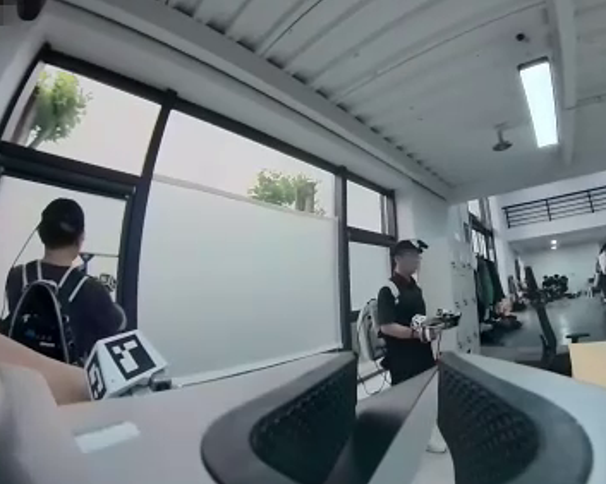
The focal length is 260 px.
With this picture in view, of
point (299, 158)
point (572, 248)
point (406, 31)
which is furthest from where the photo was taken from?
point (572, 248)

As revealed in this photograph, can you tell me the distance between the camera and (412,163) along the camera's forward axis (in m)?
2.852

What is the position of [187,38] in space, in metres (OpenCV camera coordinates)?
(-0.769, -1.162, 1.337)

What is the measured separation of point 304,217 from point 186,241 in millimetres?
1016

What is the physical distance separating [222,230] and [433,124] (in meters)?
2.110

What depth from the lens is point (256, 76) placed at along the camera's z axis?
1.627 meters

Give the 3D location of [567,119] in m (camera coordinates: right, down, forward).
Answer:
(2.240, -1.121, 1.339)

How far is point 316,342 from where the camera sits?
2245mm

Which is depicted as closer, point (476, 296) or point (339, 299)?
point (339, 299)

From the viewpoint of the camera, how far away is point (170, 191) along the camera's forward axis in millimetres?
1716

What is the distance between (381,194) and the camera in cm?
312.7

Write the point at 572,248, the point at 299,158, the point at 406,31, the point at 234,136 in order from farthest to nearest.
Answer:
the point at 572,248, the point at 299,158, the point at 234,136, the point at 406,31

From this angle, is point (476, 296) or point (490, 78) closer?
point (490, 78)

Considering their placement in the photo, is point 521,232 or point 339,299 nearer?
point 339,299

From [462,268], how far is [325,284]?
65.33 inches

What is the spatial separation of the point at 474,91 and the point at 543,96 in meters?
0.630

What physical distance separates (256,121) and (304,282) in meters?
1.368

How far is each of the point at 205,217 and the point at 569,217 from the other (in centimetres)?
500.5

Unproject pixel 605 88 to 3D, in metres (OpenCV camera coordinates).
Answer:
(2.437, -1.361, 0.980)

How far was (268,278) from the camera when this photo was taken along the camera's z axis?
6.826 ft

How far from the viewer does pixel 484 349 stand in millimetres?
2919

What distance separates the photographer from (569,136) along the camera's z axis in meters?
1.546

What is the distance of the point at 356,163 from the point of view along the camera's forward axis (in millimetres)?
2574
